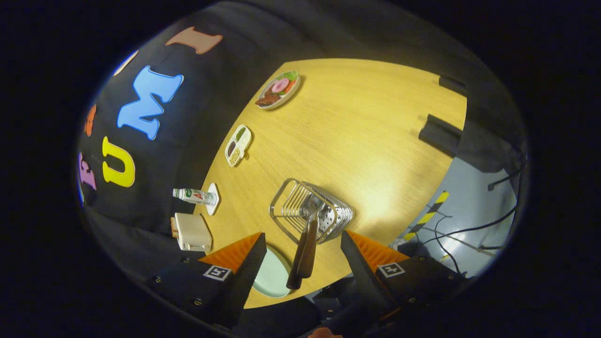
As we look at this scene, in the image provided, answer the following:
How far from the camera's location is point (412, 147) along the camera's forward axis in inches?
7.77

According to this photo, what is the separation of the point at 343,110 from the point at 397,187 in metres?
0.20

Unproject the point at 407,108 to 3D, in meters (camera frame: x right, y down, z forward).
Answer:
(0.187, -0.137, 0.206)

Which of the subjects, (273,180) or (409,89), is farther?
(273,180)

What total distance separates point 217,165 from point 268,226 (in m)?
0.43

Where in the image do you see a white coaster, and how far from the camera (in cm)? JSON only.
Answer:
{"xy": [214, 197], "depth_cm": 52.4}

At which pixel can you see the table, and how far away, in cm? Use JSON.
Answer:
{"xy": [375, 141], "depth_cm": 23.9}

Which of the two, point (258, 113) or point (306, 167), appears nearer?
point (306, 167)

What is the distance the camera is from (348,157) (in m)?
0.27

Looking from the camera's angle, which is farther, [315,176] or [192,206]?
[192,206]

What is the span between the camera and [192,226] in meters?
0.48

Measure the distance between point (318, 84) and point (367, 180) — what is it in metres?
0.32

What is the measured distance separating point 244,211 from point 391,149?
40.2cm

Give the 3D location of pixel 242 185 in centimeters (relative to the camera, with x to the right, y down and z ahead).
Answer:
(-18.4, 3.5, 43.9)

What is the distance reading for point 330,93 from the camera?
1.044 feet

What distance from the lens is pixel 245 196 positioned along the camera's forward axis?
418 millimetres

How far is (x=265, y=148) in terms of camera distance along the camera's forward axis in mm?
415

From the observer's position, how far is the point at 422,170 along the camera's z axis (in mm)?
183

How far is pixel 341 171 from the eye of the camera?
0.27 metres
